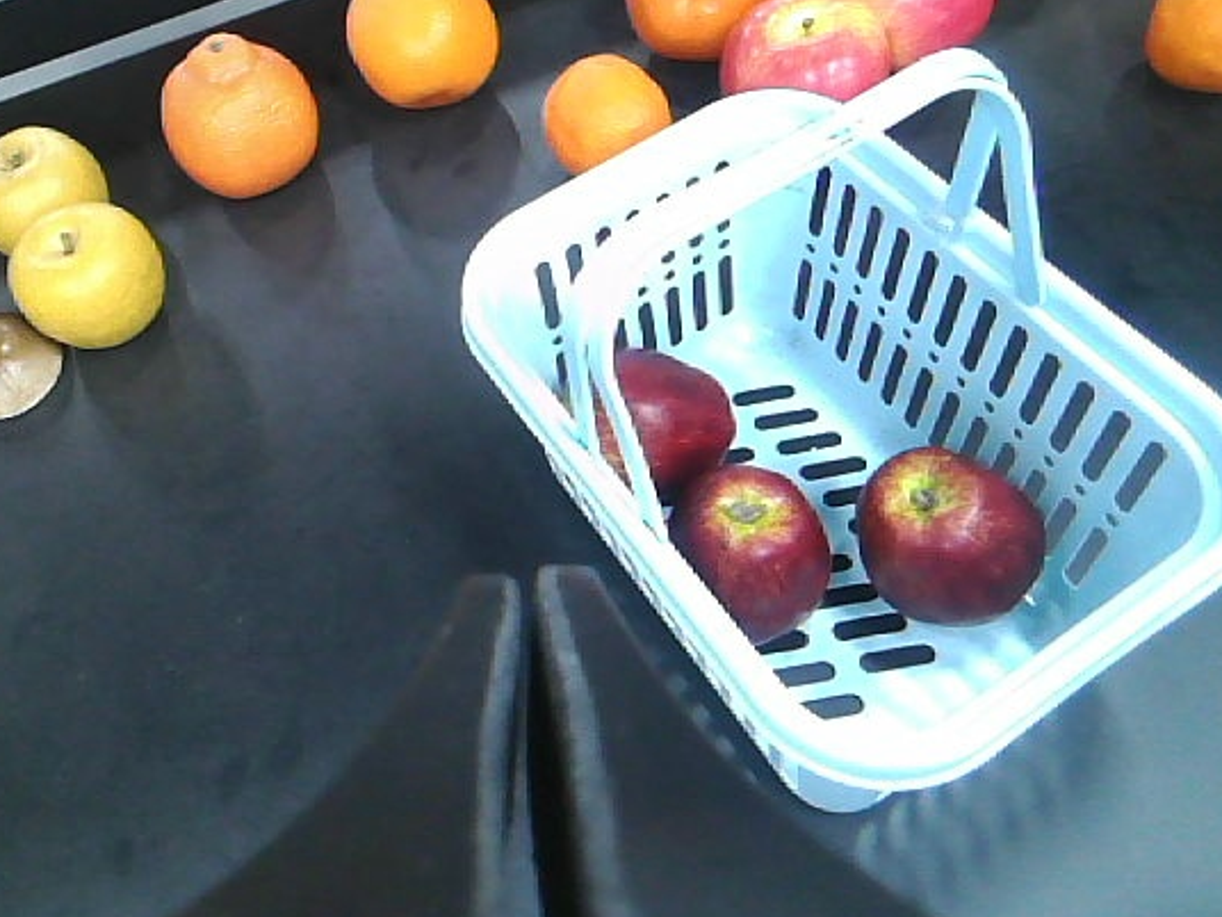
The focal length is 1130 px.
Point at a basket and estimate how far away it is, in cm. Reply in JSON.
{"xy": [874, 318], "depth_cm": 52.6}
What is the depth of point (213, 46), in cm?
67.8
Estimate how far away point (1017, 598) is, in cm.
45.8
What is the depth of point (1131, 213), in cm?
62.5
